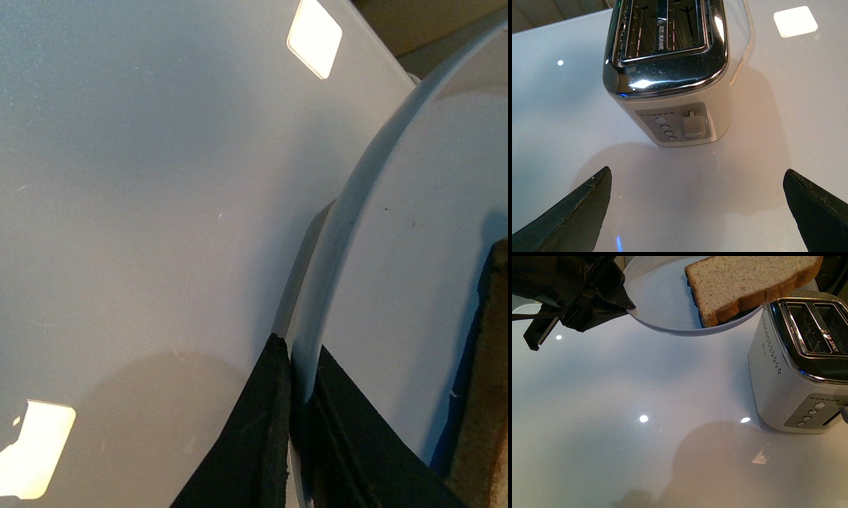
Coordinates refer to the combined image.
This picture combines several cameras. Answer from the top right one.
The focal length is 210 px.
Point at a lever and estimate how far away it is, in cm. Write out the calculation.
Position in the image: (693, 126)
Endpoints: (682, 125), (705, 125)
Span in pixels = 705 − 682 = 23 px
True span ≈ 2.8 cm
Depth = focal length × true span / span in pixels = 210 × 2.8 / 23 = 25.6 cm
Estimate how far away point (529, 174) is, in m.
0.431
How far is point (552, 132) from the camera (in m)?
0.472
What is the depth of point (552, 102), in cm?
51.6
